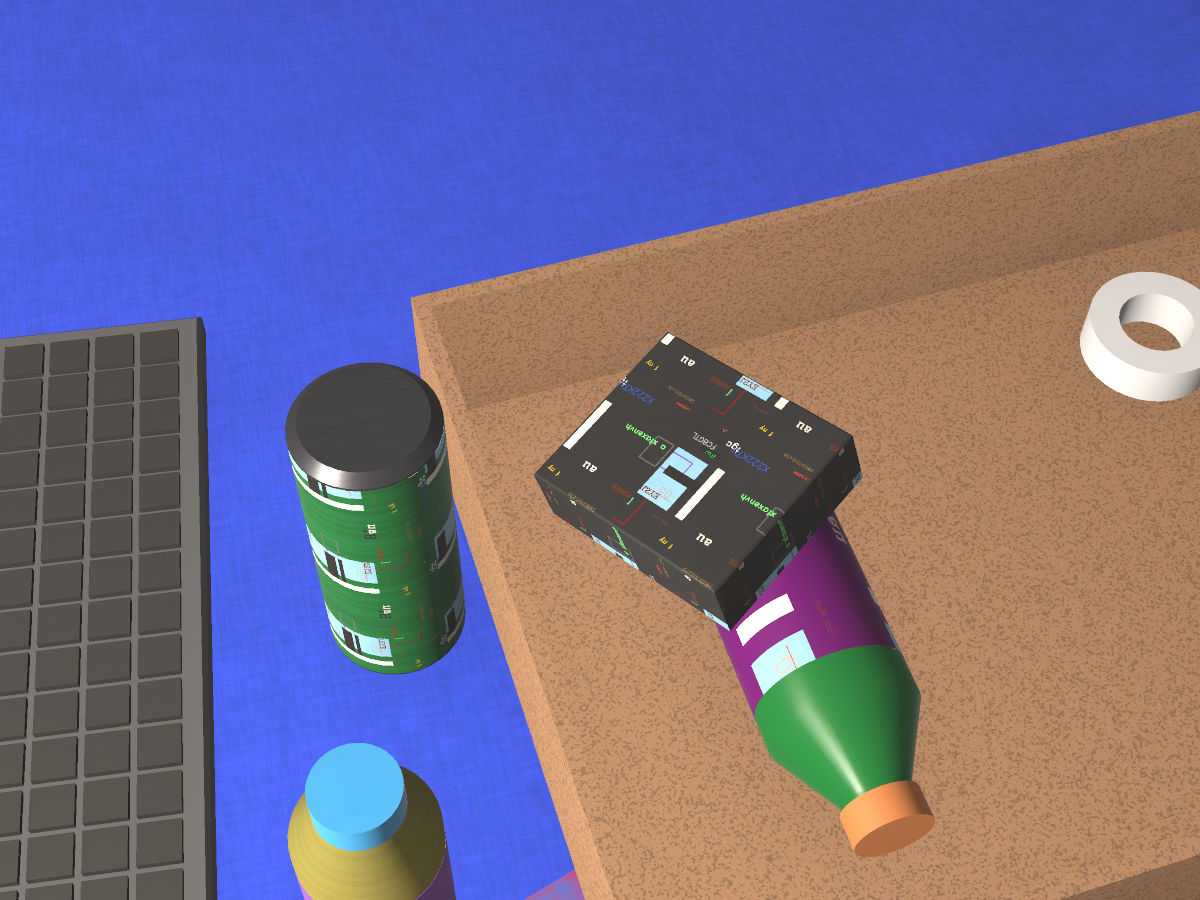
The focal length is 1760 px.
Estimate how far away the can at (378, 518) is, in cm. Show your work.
Actual span ≈ 5.1 cm
Endpoints: (309, 535), (453, 501)
Span in the image = √((453 - 309)² + (535 - 501)²) = 148 px
Depth = focal length · actual span / span in the image = 1760 · 5.1 / 148 = 60.6 cm
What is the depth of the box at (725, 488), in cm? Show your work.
Actual span ≈ 9.3 cm
Endpoints: (599, 405), (805, 542)
Span in the image = √((805 - 599)² + (542 - 405)²) = 247 px
Depth = focal length · actual span / span in the image = 1760 · 9.3 / 247 = 66.3 cm
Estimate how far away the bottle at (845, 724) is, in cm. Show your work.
Actual span ≈ 10.3 cm
Endpoints: (776, 578), (903, 847)
Span in the image = √((903 - 776)² + (847 - 578)²) = 297 px
Depth = focal length · actual span / span in the image = 1760 · 10.3 / 297 = 61.0 cm
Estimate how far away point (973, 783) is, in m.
0.650
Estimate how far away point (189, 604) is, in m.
0.683
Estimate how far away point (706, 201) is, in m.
0.828
